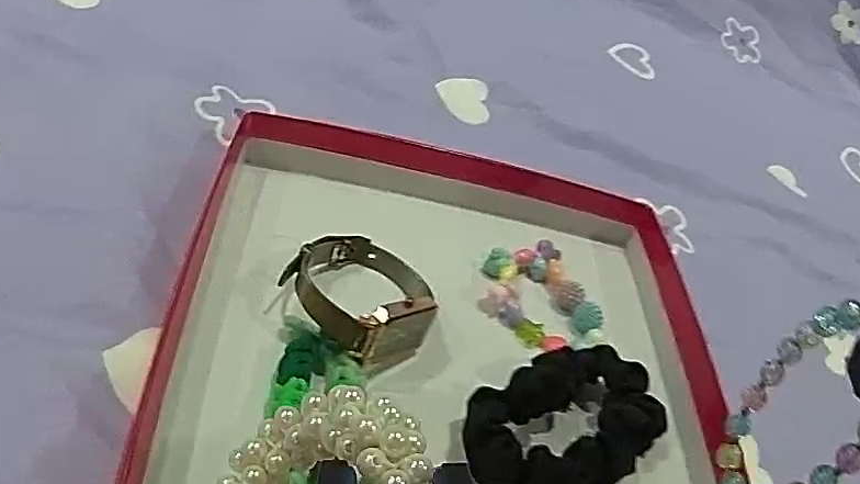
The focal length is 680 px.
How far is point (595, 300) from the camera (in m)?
0.31
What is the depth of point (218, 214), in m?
0.27
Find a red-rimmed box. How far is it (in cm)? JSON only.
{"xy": [291, 181], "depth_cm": 31.1}
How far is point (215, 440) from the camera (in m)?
0.21
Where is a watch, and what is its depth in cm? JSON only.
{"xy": [395, 329], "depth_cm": 24.2}
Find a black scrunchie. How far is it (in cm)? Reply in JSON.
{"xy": [529, 479], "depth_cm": 22.3}
